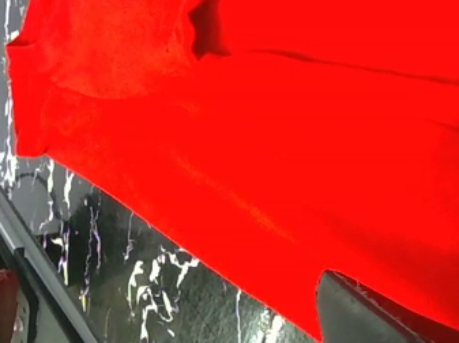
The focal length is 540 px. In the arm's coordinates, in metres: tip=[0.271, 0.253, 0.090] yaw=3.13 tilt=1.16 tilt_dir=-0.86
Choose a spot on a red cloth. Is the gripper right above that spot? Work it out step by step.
Red cloth: at (316, 76)
Where the gripper would land: (340, 252)
Offset right in the picture ≈ -0.011 m
Offset up in the picture ≈ 0.062 m
Picture right, in the arm's axes = (cos(yaw), sin(yaw)) = (cos(3.13), sin(3.13)) = (-1.000, 0.012)
Picture up, in the arm's axes = (-sin(yaw), cos(yaw)) = (-0.012, -1.000)
Move = offset right × picture right + offset up × picture up = -0.011 × (-1.000, 0.012) + 0.062 × (-0.012, -1.000) = (0.010, -0.062) m
Goal = tip + move = (0.271, 0.253) + (0.010, -0.062) = (0.281, 0.191) m
Distance to move = √(0.010² + (-0.062)²) = 0.063 m
Lined up (within 0.02 m)? 0.063 ≥ 0.02, so no
